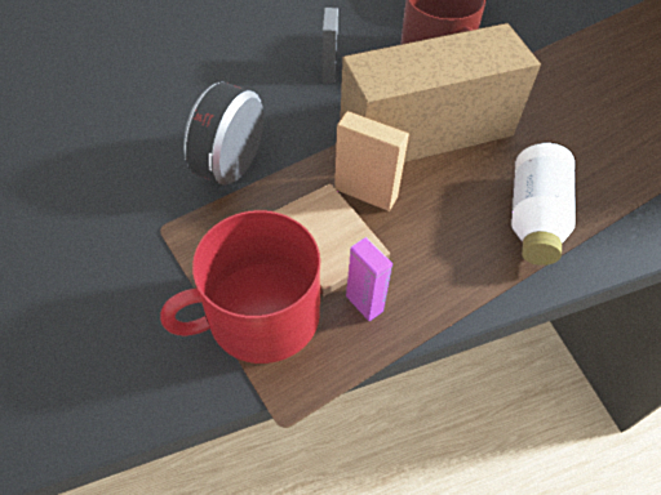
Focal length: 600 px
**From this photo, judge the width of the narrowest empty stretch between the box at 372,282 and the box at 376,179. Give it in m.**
0.08

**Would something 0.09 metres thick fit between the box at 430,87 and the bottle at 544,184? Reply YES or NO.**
NO.

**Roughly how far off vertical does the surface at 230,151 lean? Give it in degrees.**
0

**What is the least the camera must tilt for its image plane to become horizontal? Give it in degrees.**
34

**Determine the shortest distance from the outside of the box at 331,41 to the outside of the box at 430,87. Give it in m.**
0.07

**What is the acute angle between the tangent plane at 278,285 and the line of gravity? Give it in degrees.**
90

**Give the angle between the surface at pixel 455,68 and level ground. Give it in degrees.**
0

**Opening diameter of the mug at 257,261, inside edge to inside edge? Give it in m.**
0.09

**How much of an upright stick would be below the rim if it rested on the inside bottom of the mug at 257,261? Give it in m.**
0.07

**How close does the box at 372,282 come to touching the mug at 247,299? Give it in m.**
0.02

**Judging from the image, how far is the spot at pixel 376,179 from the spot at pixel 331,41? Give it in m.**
0.17

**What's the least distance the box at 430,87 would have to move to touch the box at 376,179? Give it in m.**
0.01

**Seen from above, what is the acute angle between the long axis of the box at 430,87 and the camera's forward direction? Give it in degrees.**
70

